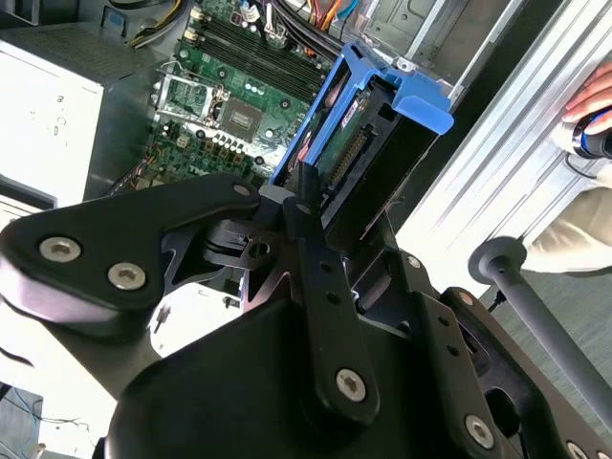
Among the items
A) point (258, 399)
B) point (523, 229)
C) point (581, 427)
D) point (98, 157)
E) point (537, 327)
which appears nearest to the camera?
point (258, 399)

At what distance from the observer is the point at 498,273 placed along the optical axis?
0.52 meters

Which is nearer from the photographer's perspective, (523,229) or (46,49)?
(46,49)

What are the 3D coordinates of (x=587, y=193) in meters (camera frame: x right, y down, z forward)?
(0.386, -0.046, 0.511)

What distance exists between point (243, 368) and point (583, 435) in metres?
0.08

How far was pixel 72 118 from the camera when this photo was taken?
11.57 inches

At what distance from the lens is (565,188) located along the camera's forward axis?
0.49m

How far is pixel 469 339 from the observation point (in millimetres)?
107

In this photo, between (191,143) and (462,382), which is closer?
(462,382)

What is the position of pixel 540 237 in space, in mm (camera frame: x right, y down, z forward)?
(340, 15, 540)

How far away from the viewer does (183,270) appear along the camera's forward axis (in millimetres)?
101

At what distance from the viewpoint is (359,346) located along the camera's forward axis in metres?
0.07

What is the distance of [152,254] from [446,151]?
0.849ft

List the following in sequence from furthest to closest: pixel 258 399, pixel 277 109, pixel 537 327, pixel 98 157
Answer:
1. pixel 537 327
2. pixel 277 109
3. pixel 98 157
4. pixel 258 399

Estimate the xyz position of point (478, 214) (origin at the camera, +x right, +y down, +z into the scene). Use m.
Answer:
(0.236, -0.017, 0.512)

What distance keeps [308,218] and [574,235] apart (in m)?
0.56

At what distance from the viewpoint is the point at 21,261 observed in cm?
6.2

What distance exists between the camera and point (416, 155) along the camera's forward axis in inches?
4.93

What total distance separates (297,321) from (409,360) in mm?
28

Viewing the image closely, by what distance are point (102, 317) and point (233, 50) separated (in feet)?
1.26

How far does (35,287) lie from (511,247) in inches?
22.69

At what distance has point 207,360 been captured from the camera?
0.06 metres
